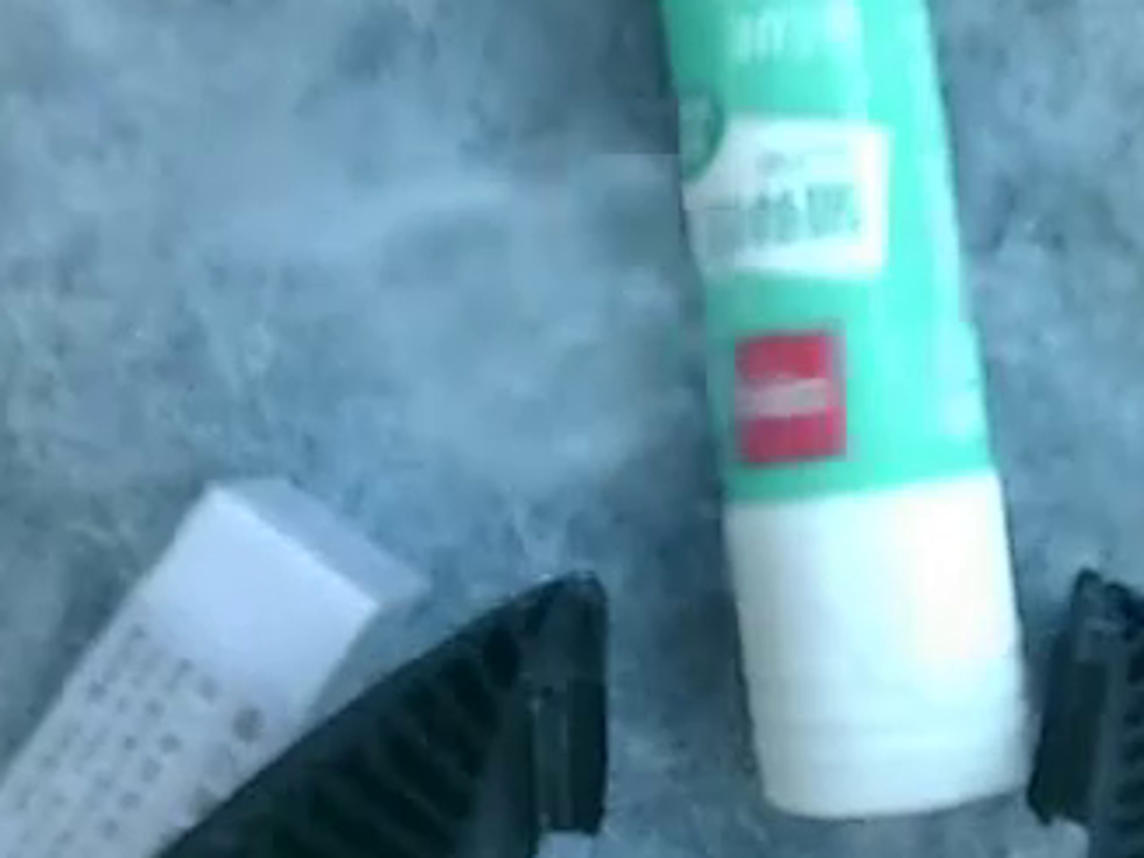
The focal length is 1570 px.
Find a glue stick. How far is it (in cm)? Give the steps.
Location: (820, 288)
Endpoints: (713, 358), (969, 322)
Size in the image = √((969 - 713)² + (358 - 322)²) = 259 px
Real size ≈ 2.1 cm
Depth = focal length · real size / size in the image = 1570 · 2.1 / 259 = 12.7 cm
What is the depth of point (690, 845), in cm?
13.8
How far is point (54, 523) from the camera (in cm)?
13.9
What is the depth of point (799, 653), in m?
0.13
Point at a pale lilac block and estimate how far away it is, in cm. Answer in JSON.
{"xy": [138, 747], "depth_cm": 12.6}
